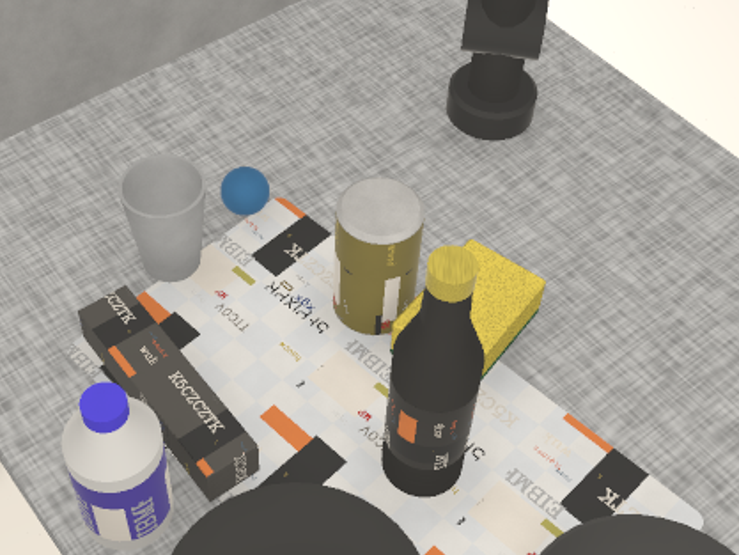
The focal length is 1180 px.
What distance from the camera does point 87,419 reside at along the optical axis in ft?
2.379

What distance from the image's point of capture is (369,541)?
825mm

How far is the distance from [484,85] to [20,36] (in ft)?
1.499

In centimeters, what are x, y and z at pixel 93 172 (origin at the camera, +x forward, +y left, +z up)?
(104.7, 24.9, 9.4)

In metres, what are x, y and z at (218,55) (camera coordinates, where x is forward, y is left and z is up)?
(1.152, 0.149, 0.219)

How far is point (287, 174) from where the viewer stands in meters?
1.056

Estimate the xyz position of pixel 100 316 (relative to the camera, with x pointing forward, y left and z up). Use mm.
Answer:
(902, 208, -30)

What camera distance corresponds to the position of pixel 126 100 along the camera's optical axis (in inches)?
43.60

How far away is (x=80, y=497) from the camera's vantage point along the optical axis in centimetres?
78.0

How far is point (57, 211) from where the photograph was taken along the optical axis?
1016 mm

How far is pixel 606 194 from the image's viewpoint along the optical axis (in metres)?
1.058

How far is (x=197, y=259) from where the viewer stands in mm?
972

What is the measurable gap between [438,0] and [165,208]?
16.30 inches

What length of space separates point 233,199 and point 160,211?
0.063 metres

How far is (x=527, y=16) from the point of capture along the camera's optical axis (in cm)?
99.6

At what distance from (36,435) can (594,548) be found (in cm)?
41.4
